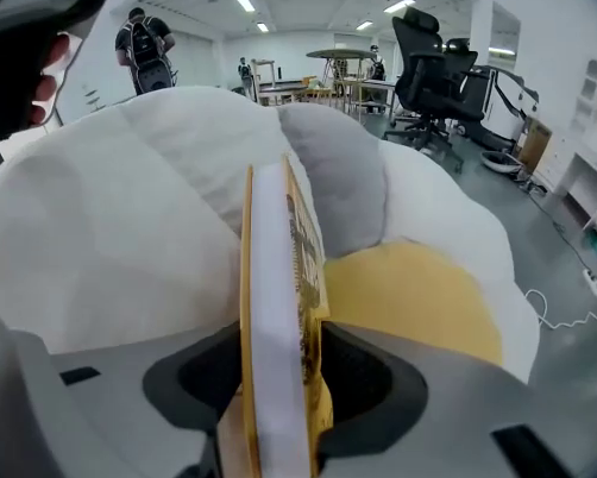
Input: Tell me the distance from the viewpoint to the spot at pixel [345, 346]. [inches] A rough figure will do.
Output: 4 in
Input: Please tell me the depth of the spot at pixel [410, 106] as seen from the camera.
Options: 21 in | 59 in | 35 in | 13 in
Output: 35 in
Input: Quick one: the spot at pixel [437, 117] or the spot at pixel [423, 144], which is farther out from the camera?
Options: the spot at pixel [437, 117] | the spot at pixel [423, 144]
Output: the spot at pixel [423, 144]
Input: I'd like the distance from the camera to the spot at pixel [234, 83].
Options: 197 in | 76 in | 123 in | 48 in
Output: 197 in
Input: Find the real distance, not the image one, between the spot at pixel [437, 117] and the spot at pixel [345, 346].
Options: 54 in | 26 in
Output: 54 in
